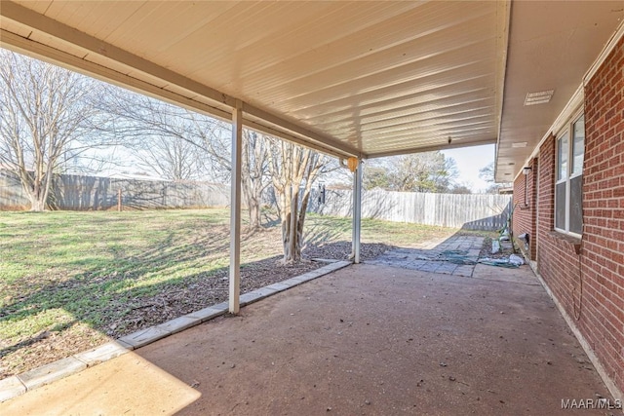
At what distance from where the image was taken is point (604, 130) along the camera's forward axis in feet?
6.91

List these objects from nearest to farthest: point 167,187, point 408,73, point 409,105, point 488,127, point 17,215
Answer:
point 408,73 → point 409,105 → point 488,127 → point 17,215 → point 167,187

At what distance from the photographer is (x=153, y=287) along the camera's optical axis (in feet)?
13.1

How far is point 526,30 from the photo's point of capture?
5.26ft

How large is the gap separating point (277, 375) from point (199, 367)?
1.94 feet

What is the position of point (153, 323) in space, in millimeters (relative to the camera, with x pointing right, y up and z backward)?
(-1545, -1131, -2938)

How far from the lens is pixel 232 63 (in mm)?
2412

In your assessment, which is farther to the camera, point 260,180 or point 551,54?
point 260,180

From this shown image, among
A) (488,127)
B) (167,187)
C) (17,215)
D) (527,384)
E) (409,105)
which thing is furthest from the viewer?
(167,187)

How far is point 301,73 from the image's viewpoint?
2549 mm

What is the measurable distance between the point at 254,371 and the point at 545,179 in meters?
4.91

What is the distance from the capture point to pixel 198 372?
215 cm

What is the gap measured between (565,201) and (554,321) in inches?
55.7

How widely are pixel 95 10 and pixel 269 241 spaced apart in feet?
22.9

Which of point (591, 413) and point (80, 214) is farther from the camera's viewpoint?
point (80, 214)

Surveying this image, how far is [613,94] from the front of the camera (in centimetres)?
195

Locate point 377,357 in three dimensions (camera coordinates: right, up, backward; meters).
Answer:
(0.52, -1.19, -2.40)

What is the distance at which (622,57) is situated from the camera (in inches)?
69.8

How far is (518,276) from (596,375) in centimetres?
336

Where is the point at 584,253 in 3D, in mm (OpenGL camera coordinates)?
(2258, -380, -2496)

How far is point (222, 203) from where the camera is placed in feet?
45.0

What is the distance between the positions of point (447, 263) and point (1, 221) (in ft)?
34.2

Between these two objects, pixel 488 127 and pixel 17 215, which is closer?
pixel 488 127
